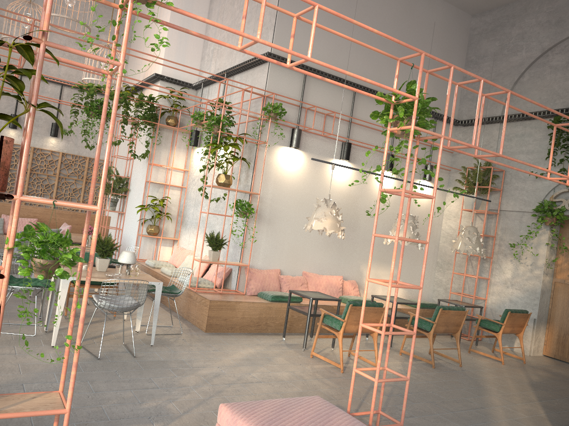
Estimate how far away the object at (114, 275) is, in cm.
617.3
